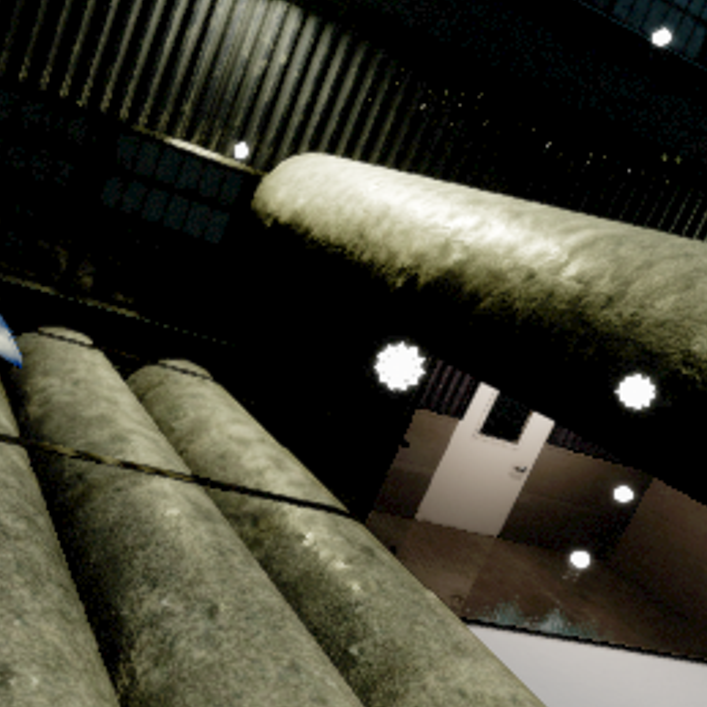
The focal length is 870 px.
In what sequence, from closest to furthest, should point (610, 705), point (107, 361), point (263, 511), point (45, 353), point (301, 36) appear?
point (263, 511), point (45, 353), point (107, 361), point (301, 36), point (610, 705)

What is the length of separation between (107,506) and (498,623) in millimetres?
6567

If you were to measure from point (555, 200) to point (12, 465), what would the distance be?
21.0ft

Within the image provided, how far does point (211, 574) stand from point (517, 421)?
9.25 meters

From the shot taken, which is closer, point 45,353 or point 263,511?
point 263,511

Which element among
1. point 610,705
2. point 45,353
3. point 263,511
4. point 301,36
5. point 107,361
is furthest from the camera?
point 610,705

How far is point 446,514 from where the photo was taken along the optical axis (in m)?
12.5

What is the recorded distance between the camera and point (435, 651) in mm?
3997

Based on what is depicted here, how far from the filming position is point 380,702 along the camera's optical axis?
3789mm

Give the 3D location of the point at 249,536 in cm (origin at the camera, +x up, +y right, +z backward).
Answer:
(-105, -62, -496)

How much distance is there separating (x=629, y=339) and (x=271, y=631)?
1965 mm

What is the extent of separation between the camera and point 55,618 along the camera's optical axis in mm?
2829

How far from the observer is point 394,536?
11.2 m

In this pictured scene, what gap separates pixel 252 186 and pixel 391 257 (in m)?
2.36

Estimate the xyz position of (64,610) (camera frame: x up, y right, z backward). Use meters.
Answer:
(-0.93, -1.04, -2.96)

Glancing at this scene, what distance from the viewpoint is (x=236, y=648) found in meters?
3.22

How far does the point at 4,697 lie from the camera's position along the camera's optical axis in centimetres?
230

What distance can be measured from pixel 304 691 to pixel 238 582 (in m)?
0.71

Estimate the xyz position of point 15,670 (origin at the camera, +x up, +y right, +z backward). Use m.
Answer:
(-0.95, -1.01, -2.42)

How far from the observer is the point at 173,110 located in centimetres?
688

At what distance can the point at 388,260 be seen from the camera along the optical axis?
5.66 meters

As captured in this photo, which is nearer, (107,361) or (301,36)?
(107,361)
